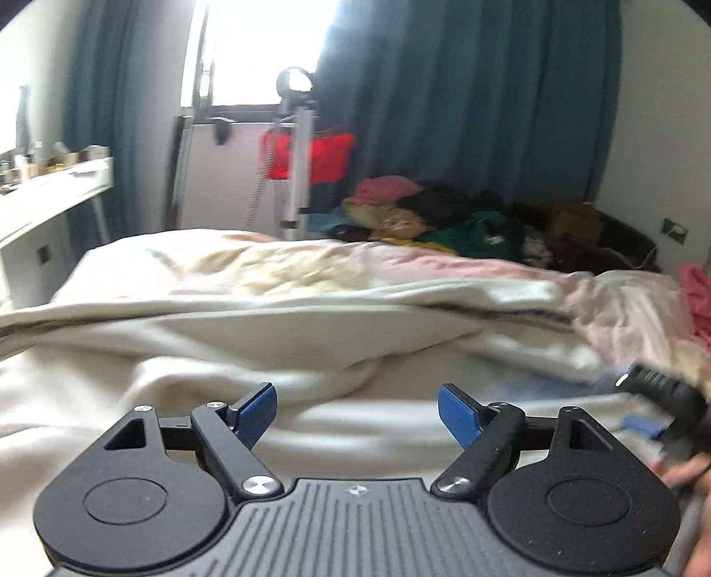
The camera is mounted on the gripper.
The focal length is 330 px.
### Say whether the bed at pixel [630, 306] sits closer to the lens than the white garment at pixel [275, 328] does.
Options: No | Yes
No

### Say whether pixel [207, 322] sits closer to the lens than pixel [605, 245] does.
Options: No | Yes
Yes

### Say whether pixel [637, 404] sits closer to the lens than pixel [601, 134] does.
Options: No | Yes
Yes

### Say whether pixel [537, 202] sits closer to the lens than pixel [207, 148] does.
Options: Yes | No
No

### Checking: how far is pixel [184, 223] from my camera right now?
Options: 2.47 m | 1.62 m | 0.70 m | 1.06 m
1.62 m

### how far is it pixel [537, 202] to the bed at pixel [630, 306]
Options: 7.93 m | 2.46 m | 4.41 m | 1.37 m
1.37 m

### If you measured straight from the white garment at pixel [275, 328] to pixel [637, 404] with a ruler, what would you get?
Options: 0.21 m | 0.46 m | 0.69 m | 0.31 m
0.46 m

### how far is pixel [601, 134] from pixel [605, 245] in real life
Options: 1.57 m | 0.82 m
0.82 m

